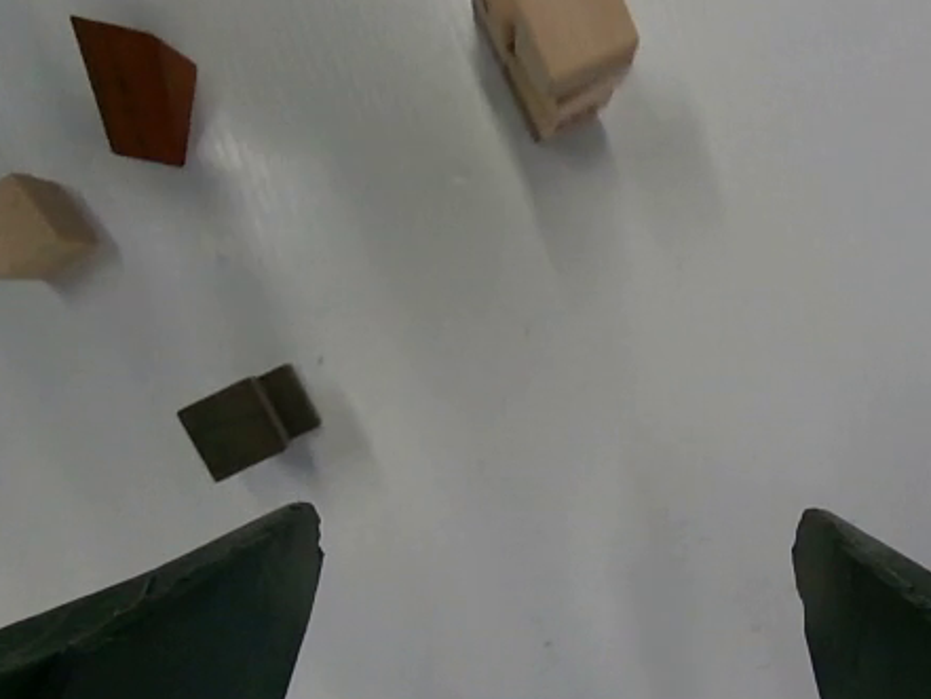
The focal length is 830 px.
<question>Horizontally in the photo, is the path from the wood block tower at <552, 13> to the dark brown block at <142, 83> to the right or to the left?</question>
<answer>left</answer>
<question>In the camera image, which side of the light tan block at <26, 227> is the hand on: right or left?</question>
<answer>right</answer>
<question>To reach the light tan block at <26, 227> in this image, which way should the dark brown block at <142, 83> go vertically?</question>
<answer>down</answer>
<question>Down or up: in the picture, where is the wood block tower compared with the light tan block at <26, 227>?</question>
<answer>up</answer>
